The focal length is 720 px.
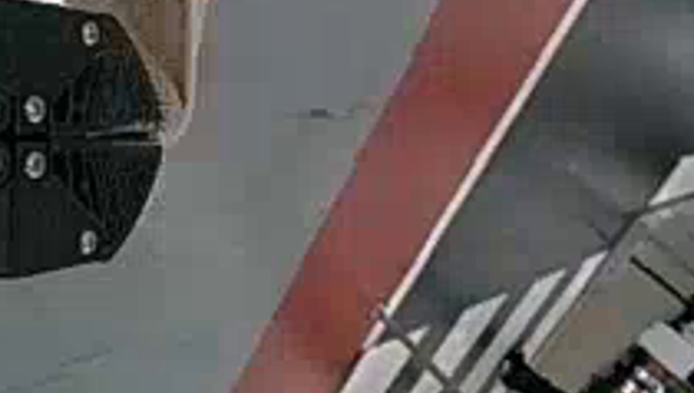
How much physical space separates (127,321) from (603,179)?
344.7cm

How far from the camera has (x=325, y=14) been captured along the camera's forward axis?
5.995ft

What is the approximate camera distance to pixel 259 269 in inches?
95.48

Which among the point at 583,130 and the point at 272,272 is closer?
the point at 272,272

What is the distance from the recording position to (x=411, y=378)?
4420 mm

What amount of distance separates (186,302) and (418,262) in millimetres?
1349

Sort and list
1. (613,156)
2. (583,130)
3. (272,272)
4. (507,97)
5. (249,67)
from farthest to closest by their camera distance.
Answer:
1. (613,156)
2. (583,130)
3. (507,97)
4. (272,272)
5. (249,67)

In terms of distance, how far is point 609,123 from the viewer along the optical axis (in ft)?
13.10

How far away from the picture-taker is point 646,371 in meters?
10.96

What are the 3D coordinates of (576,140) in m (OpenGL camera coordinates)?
(1.246, 0.304, -3.796)

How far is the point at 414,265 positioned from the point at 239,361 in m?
0.97

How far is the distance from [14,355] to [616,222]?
4.80 metres

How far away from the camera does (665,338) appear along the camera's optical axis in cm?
1094.9

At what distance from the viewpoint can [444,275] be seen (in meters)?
3.72

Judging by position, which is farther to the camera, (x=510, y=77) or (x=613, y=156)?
(x=613, y=156)

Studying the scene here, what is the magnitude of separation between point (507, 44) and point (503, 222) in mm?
1443

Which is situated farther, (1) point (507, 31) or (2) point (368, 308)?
(2) point (368, 308)

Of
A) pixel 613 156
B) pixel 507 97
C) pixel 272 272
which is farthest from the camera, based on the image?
pixel 613 156

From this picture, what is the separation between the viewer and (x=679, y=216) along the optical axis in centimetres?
722.8

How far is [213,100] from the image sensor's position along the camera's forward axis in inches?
69.35

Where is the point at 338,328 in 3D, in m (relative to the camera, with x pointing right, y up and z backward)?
(-0.029, -0.570, -3.206)

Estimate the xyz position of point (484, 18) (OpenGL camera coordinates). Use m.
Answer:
(0.466, 0.605, -2.367)

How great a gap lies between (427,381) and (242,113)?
10.619 feet
